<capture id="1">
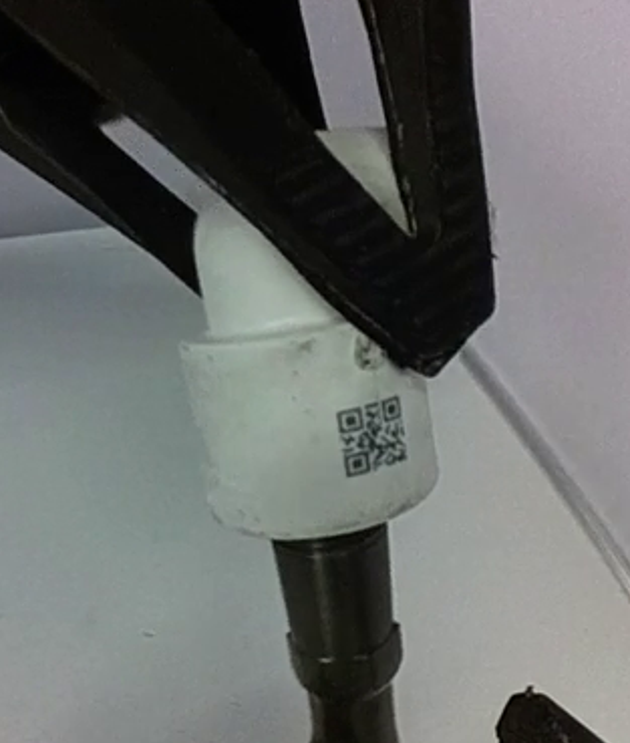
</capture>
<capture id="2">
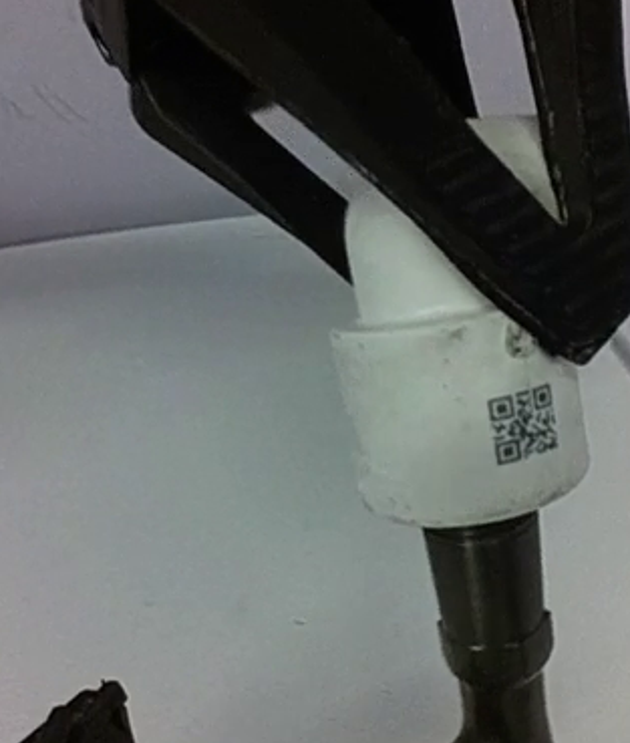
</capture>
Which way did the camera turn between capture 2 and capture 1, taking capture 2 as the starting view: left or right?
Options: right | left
right
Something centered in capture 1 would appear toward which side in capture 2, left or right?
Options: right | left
right
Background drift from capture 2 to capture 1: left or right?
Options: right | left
left
